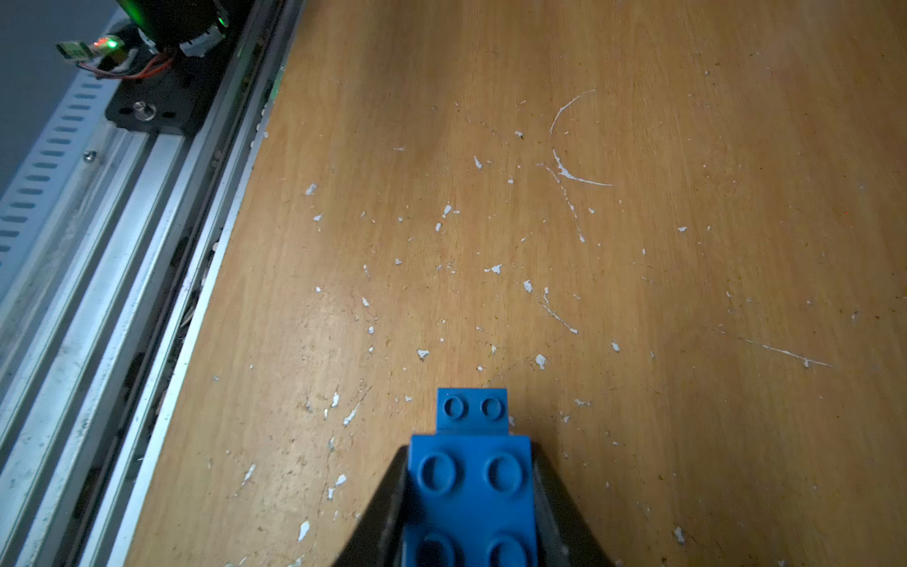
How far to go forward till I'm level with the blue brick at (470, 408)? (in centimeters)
Moving straight along its axis, the tool tip reaches the level of the blue brick at (470, 408) after 3.5 centimeters.
